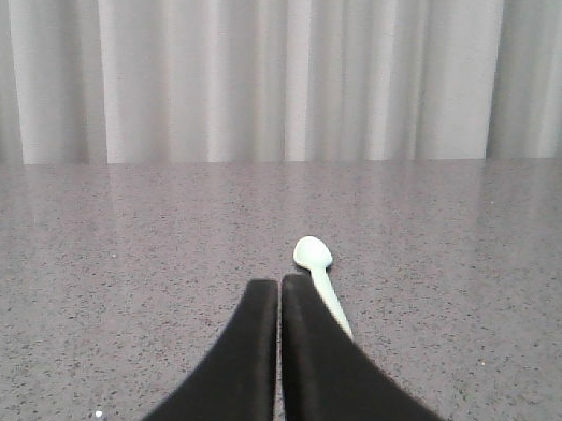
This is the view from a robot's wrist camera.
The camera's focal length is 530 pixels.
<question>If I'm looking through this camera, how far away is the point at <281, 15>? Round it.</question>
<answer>The camera is 74 cm from the point at <281, 15>.</answer>
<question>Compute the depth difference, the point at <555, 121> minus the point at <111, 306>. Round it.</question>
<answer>About 43 cm further away.</answer>
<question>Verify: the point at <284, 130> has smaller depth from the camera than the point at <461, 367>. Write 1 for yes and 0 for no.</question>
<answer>0</answer>
